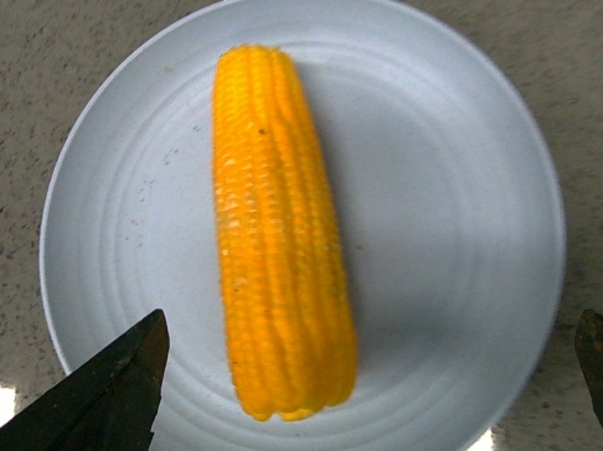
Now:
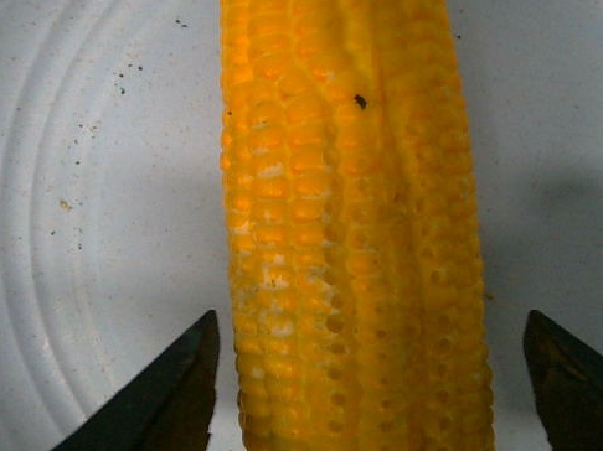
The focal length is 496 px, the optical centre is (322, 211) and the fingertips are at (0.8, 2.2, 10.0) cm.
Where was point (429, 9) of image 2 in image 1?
[291, 97]
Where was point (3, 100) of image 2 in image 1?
[108, 170]
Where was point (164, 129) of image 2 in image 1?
[186, 179]
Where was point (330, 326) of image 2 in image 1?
[252, 217]
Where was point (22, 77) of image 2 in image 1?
[119, 158]
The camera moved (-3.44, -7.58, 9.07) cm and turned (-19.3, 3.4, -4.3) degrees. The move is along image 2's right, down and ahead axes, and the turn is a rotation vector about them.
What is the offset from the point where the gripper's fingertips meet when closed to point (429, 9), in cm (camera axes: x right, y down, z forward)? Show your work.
Match in image 1: (291, 97)
Lens distortion: small
With the camera's turn undone = (291, 97) rotated by (19.3, -3.4, 4.3) degrees = (271, -107)
Shift in x = 271 − 429 = -158 px
Pixels from centre = 271 − 322 = -51 px
Depth = (focal length × move right − pixels from centre × move ahead) / shift = (496 × (-3.44) − (-51) × 9.07) / (-158) = (-1706.24 − (-462.57)) / (-158) = -1243.67 / (-158) = 7.9 cm
Right of the camera = (x − centre x) × depth / focal length = (429 − 322) × 7.9 / 496 = 1.7 cm
Down from the camera = (y − centre y) × depth / focal length = (9 − 211) × 7.9 / 496 = -3.2 cm
Offset = (right, down, depth) − fingertips = (1.7, -3.2, 7.9) − (0.8, 2.2, 10.0) = (0.9, -5.4, -2.1) cm
Is that point where the fingertips would close? no
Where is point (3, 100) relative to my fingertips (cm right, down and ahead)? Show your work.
Match in image 1: (108, 170)
Lens distortion: small
With the camera's turn undone = (108, 170) rotated by (19.3, -3.4, 4.3) degrees = (59, -34)
Shift in y = -34 − 100 = -134 px
Pixels from centre = -34 − 211 = -245 px
Depth = (focal length × move down − pixels from centre × move ahead) / shift = (496 × (-7.58) − (-245) × 9.07) / (-134) = (-3759.68 − (-2222.15)) / (-134) = -1537.53 / (-134) = 11.5 cm
Right of the camera = (x − centre x) × depth / focal length = (3 − 322) × 11.5 / 496 = -7.4 cm
Down from the camera = (y − centre y) × depth / focal length = (100 − 211) × 11.5 / 496 = -2.6 cm
Offset = (right, down, depth) − fingertips = (-7.4, -2.6, 11.5) − (0.8, 2.2, 10.0) = (-8.2, -4.8, 1.5) cm
Is that point where the fingertips would close? no
